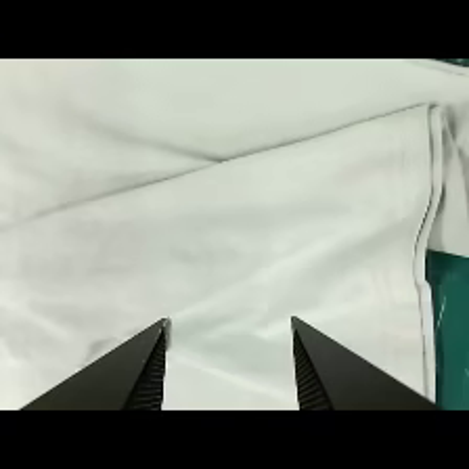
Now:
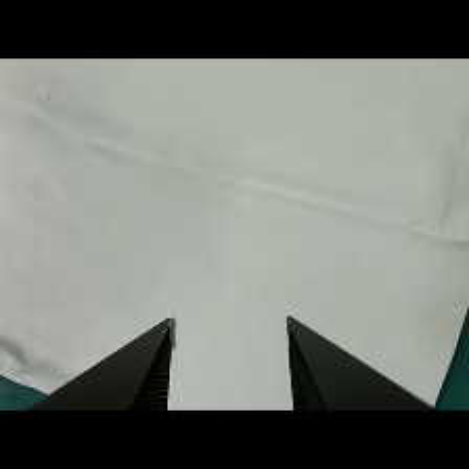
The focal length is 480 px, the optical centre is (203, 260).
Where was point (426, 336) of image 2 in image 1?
hidden
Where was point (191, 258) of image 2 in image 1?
hidden
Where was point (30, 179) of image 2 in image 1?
out of view
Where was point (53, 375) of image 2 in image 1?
out of view
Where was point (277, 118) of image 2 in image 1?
[185, 222]
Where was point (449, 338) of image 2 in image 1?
hidden
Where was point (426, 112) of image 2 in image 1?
[309, 194]
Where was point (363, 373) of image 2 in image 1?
on the gripper
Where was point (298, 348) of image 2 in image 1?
on the gripper
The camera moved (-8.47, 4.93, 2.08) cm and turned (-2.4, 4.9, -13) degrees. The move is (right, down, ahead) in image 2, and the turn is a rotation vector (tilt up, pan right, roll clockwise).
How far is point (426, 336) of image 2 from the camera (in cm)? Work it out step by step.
Match in image 1: hidden, so can't triangulate
Estimated depth ≈ 32.1 cm
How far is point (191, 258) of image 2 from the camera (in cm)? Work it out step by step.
Match in image 1: hidden, so can't triangulate
Estimated depth ≈ 37.2 cm
